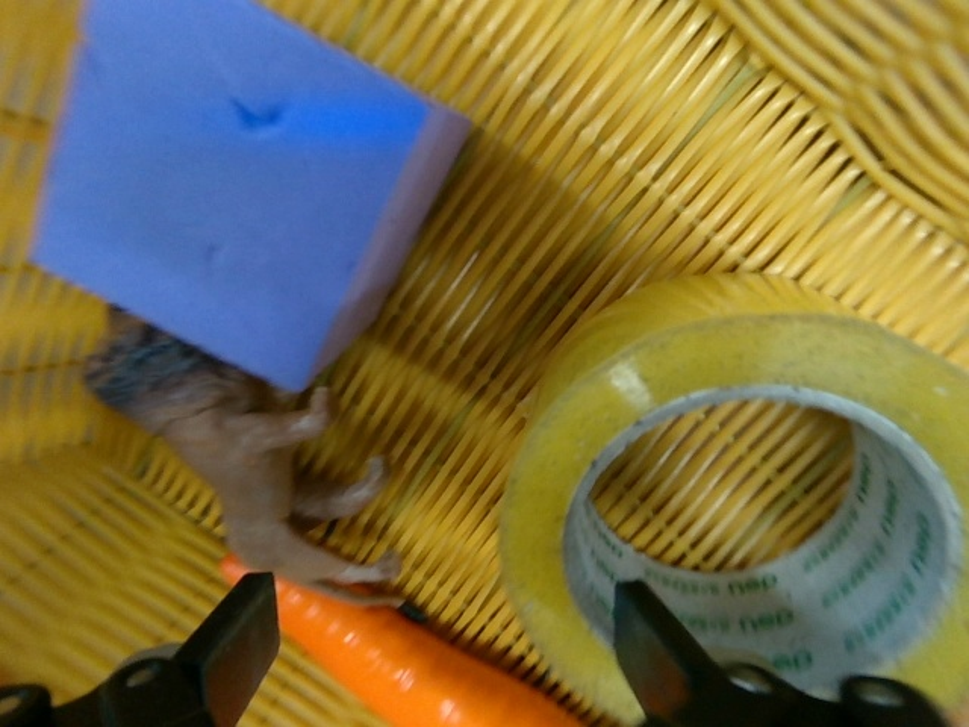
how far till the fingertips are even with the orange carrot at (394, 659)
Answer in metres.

0.017 metres

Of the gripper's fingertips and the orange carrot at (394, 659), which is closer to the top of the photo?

the gripper's fingertips

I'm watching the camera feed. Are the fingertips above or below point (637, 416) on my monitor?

below

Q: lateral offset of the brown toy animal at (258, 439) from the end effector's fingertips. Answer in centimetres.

5.2 centimetres to the left

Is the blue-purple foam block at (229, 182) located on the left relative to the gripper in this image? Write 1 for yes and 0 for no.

1

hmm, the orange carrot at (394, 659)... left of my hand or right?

left

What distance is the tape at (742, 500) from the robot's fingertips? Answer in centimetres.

8.8 centimetres

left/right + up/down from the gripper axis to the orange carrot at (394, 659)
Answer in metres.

0.019 metres to the left / 0.035 metres down

